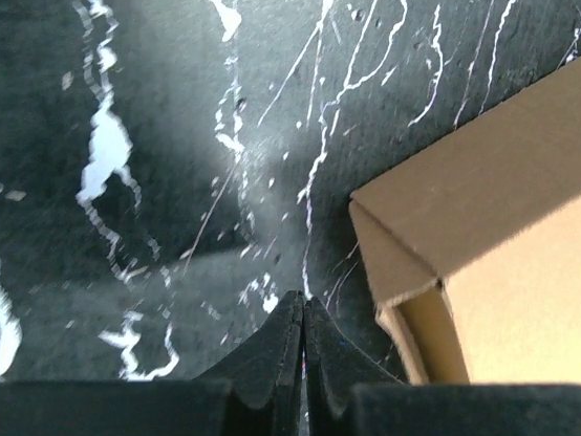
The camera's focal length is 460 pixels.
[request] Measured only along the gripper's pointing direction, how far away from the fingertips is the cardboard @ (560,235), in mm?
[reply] 8
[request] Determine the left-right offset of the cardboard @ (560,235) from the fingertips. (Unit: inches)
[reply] 3.1 to the right
